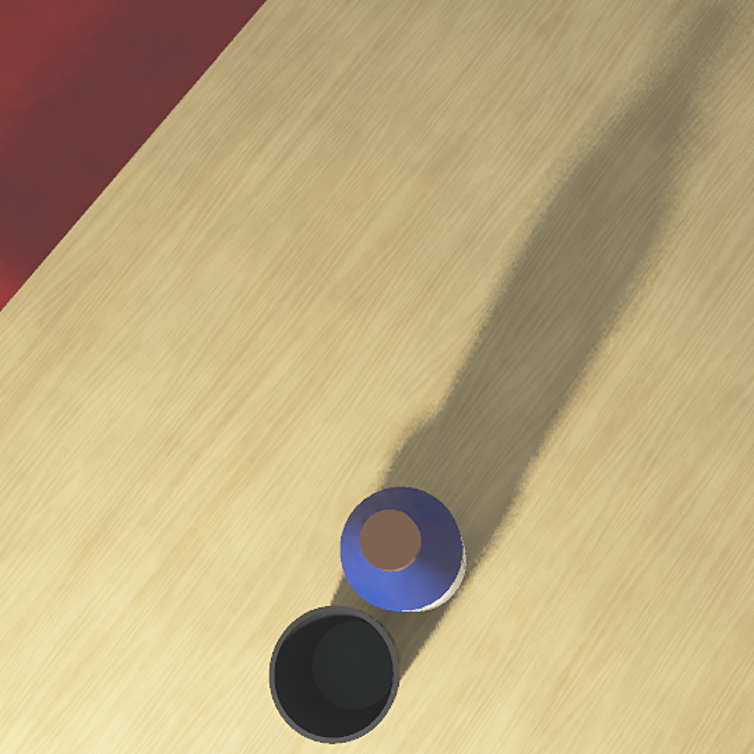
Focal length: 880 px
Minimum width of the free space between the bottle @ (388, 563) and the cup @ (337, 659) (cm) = 0.9
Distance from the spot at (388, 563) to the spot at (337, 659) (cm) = 20.6
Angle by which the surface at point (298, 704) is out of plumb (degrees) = 4
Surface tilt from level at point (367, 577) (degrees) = 61
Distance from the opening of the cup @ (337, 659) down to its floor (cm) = 8.5
